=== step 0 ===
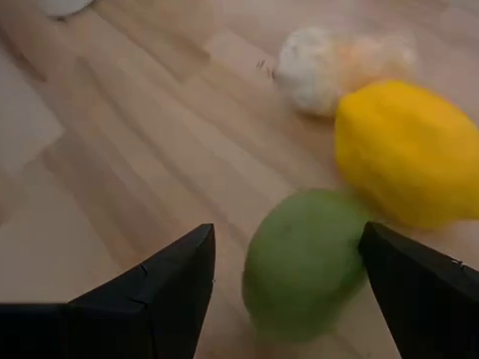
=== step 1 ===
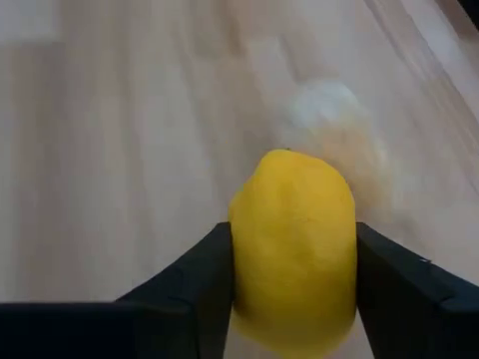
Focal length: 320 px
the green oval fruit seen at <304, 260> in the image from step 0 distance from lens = 10.6 cm.
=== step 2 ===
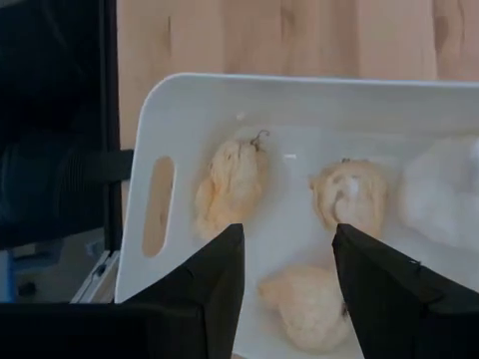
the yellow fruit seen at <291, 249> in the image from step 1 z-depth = 8.5 cm.
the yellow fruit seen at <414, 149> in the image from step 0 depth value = 10.6 cm.
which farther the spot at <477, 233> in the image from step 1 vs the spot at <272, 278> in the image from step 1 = The spot at <477, 233> in the image from step 1.
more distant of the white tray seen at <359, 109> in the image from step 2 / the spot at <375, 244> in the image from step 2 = The white tray seen at <359, 109> in the image from step 2.
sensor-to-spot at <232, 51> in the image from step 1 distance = 18.5 cm.
